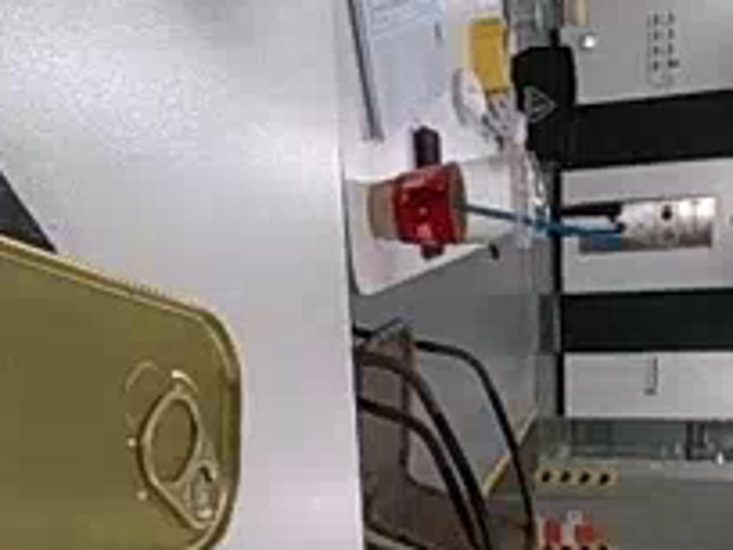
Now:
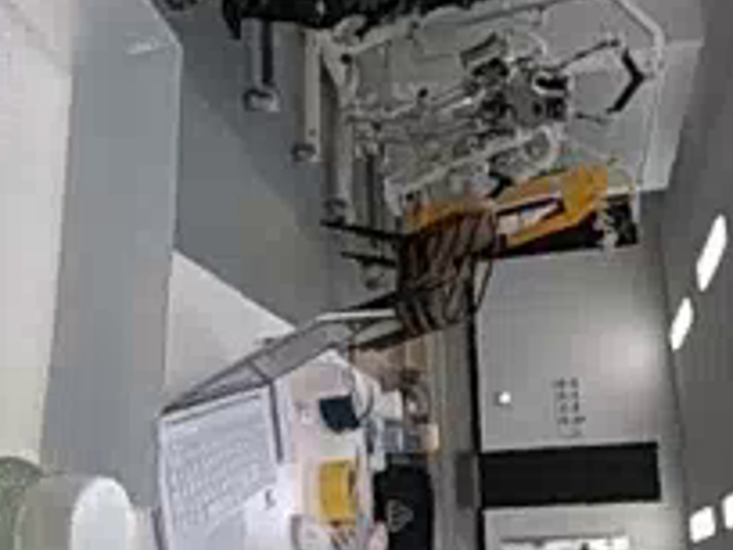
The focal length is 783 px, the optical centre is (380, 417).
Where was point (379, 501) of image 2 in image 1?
[517, 85]
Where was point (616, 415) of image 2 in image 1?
[716, 57]
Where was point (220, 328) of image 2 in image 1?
out of view
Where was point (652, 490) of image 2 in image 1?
out of view
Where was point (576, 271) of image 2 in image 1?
out of view
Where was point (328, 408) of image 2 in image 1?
out of view
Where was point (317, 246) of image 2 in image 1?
out of view
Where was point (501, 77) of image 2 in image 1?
out of view
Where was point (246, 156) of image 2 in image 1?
out of view
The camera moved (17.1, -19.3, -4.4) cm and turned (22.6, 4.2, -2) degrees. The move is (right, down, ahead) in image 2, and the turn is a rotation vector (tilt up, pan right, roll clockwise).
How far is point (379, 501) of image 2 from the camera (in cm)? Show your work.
Same point in image 1: (517, 85)
Lens distortion: small
Corrected for the turn = (517, 85) rotated by (-22.6, -4.2, 2) degrees = (455, 417)
Shift in y = 417 - 501 = -84 px
Pixels from centre = 417 - 417 = 0 px
Depth = (focal length · move down - pixels from centre · move ahead) / shift = (783 · (-19.3) - 0 · (-4.4)) / (-84) = (-15111.9 - 0) / (-84) = -15111.9 / (-84) = 179.9 cm
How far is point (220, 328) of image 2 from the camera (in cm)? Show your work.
Same point in image 1: out of view, so can't triangulate
Estimated depth ≈ 106.4 cm
